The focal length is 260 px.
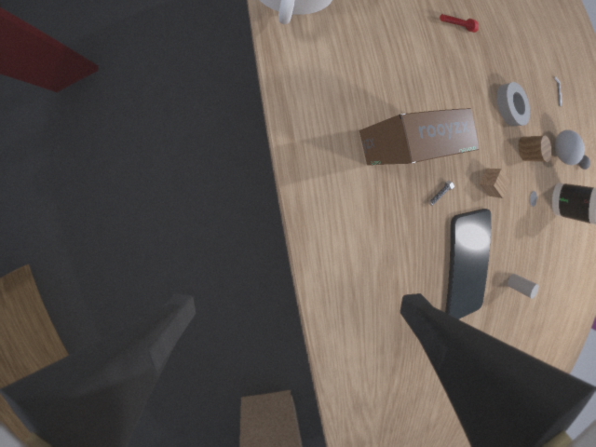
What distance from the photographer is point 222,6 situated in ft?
2.758

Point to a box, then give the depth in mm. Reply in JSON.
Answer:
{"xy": [419, 137], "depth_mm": 152}

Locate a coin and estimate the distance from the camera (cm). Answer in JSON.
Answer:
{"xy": [533, 198], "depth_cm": 27.2}

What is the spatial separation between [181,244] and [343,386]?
3.100ft

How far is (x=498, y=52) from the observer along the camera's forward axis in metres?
0.224

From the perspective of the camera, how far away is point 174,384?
116.5 centimetres

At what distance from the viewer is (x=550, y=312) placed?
1.150 feet

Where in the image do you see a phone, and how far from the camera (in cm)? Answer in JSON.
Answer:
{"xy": [468, 262], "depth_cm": 26.2}

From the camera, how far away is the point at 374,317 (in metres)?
0.264

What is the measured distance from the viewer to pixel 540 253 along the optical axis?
301 millimetres

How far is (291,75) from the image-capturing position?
205 mm

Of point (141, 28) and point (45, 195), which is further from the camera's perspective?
point (45, 195)

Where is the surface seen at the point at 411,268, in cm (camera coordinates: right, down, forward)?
(12.3, 4.9, 25.9)

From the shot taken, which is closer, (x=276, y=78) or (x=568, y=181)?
(x=276, y=78)

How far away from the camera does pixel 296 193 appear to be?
22.6 cm

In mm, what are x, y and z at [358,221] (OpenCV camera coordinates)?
(58, -2, 240)

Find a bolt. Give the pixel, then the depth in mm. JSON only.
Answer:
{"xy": [441, 192], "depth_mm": 240}

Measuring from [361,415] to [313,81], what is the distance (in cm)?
43.5

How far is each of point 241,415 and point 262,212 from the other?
1.089 metres

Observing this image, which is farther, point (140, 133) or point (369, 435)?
point (140, 133)

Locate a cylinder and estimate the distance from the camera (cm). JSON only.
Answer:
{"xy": [535, 148], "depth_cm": 22.5}

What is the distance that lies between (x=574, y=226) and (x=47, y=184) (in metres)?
1.965
